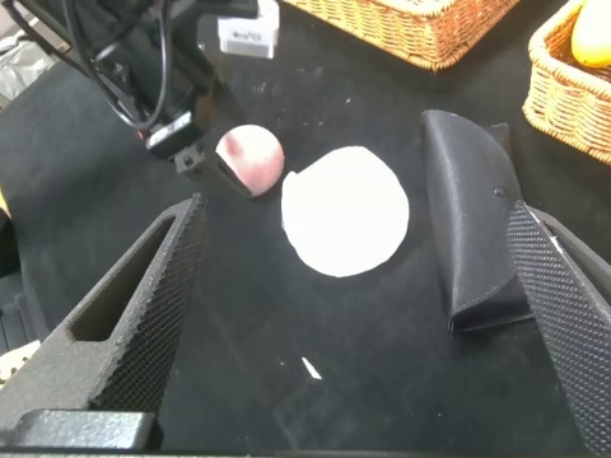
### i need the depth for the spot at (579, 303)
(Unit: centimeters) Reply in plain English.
In this image, the depth of the spot at (579, 303) is roughly 8.9 cm.

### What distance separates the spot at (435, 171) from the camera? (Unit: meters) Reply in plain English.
From the lens, the spot at (435, 171) is about 0.314 m away.

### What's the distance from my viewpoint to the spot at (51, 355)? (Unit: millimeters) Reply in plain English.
Along the camera's viewing axis, the spot at (51, 355) is 78 mm out.

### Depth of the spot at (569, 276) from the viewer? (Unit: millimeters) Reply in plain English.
The depth of the spot at (569, 276) is 93 mm.

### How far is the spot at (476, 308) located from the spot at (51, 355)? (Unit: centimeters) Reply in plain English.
Between the spot at (476, 308) and the spot at (51, 355), the distance is 24.0 cm.

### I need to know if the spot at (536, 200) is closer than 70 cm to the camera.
Yes

